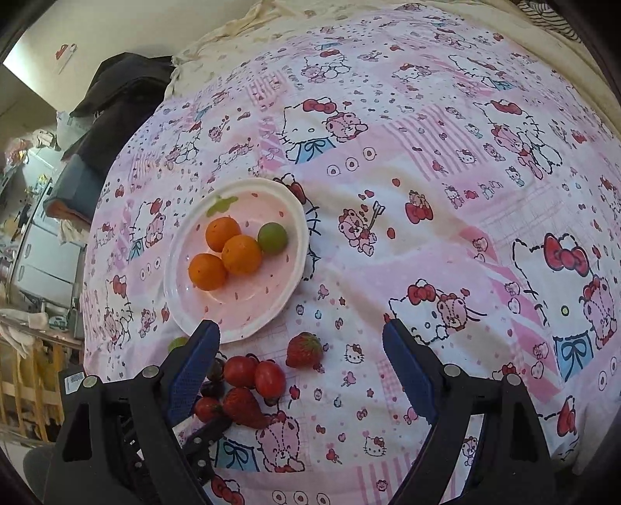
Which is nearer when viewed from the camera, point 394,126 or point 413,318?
point 413,318

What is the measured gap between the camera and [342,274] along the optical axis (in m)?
0.20

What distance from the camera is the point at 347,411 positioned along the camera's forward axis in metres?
0.16

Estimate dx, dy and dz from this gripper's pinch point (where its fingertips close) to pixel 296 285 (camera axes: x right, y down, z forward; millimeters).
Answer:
(-5, -13, 79)

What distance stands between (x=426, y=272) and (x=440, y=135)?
0.500 ft

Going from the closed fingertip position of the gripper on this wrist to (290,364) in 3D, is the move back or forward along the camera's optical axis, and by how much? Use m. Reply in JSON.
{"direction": "forward", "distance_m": 0.063}

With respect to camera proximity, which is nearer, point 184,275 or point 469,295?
point 469,295

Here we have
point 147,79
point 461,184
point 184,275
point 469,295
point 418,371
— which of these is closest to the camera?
point 418,371

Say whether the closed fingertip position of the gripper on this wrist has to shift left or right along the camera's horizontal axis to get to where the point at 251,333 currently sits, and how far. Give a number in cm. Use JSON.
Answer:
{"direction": "left", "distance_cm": 4.6}

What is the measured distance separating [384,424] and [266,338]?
0.13m

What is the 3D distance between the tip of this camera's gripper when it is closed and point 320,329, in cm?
8.3

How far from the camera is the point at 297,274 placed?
8.42 inches

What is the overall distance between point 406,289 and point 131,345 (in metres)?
0.36

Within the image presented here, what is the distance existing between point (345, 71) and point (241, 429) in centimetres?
51.1

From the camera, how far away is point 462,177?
17.7 cm

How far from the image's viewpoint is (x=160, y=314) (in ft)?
0.92

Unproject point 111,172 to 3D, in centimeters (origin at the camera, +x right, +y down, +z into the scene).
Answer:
(-45.5, -20.7, 41.4)

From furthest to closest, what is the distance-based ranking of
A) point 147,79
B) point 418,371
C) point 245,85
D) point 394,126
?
point 147,79 > point 245,85 > point 394,126 > point 418,371

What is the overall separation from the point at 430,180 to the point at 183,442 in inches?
14.50

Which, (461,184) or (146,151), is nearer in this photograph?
(461,184)

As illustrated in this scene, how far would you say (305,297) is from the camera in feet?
0.73

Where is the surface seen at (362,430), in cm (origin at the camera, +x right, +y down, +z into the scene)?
(4.7, 13.2, 14.4)

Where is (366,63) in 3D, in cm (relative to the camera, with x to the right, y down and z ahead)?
(11.5, -33.8, 30.1)

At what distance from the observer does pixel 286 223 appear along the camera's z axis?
258 millimetres

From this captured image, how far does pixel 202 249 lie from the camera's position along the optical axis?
0.30 meters

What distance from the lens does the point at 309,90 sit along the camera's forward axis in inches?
12.59

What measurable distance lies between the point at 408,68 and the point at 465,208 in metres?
0.27
